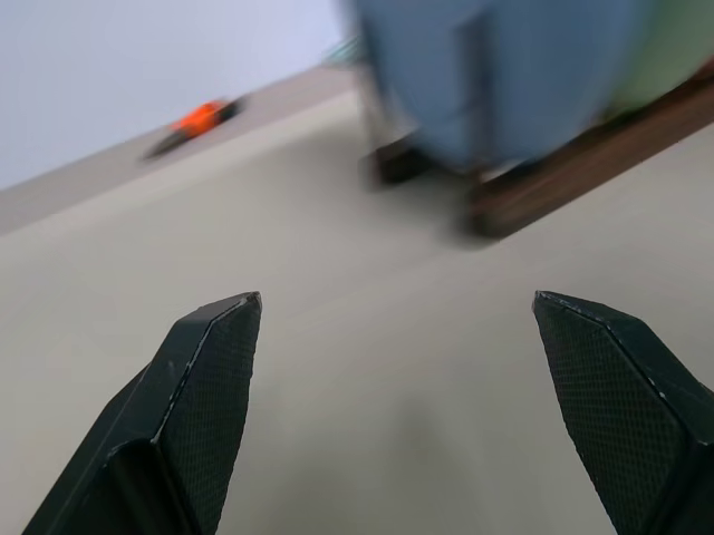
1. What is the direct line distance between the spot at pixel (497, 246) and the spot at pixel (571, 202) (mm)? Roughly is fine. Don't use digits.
fifty-two millimetres
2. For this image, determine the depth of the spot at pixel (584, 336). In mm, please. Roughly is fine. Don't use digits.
eighty-one millimetres
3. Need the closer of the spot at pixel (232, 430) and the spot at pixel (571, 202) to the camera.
the spot at pixel (232, 430)
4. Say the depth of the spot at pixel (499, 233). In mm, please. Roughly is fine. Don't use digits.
two hundred eleven millimetres
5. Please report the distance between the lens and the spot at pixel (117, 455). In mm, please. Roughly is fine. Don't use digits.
fifty-five millimetres
